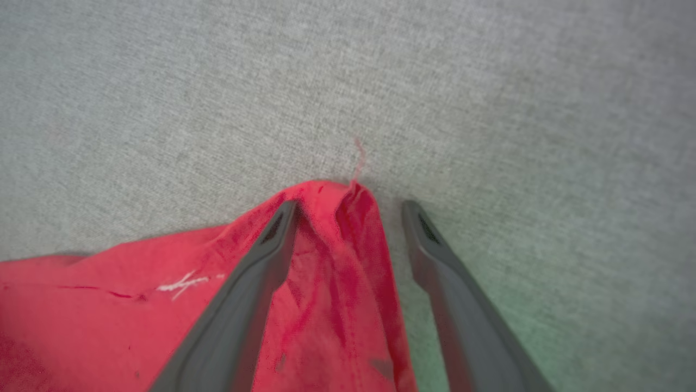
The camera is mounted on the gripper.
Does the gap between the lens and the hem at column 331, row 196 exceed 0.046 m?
yes
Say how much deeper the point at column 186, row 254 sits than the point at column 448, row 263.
0.029 m
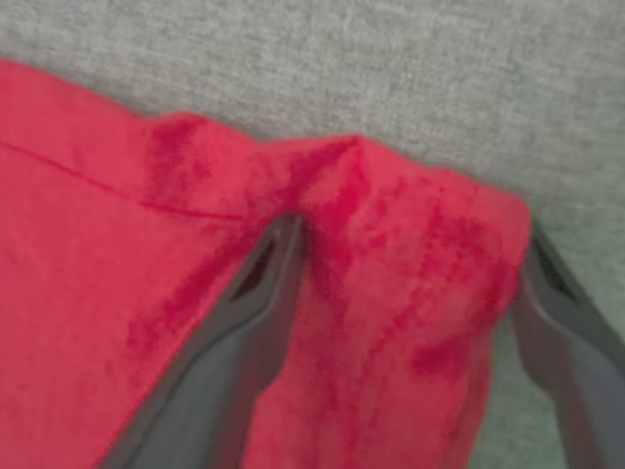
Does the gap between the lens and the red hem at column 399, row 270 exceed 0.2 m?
no
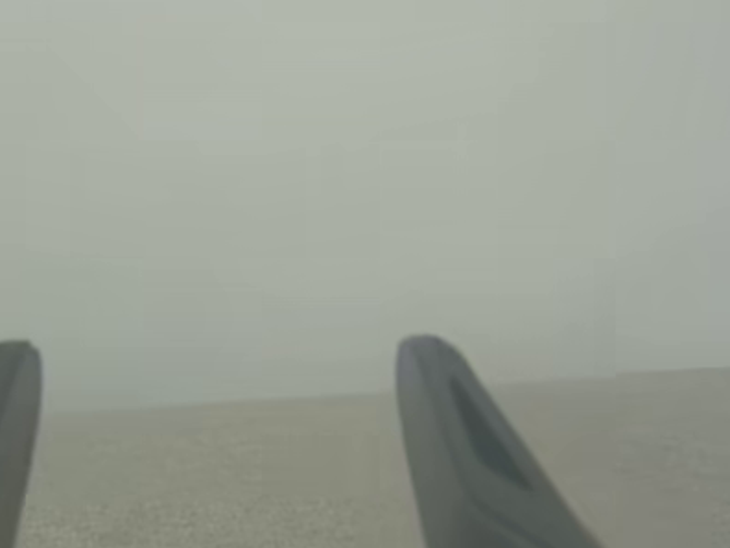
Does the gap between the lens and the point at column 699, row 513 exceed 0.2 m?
yes
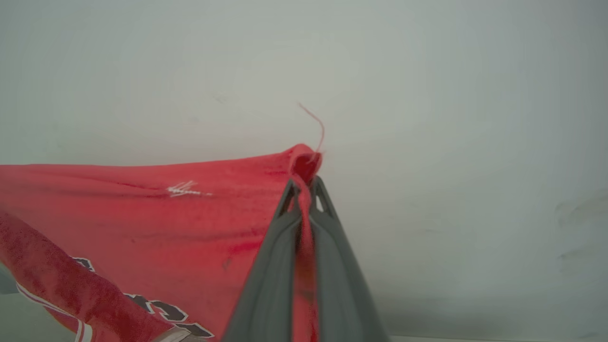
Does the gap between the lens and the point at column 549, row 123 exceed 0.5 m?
no
